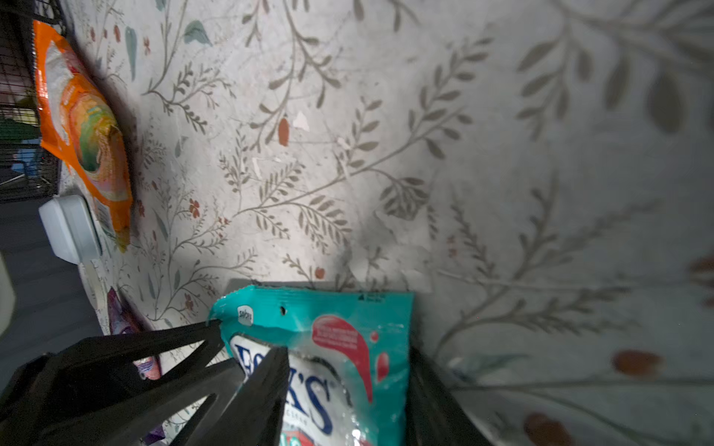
quick one: does the teal bag at pixel (343, 333) move right or left to get to the orange candy bag at pixel (78, 121)? left
What vertical direction in the picture is the orange candy bag at pixel (78, 121) from the teal bag at pixel (343, 333), up or down? up
Imagine the robot picked up the teal bag at pixel (343, 333) and placed it at the orange candy bag at pixel (78, 121). Would it have moved the object closer to the camera or farther from the camera? farther
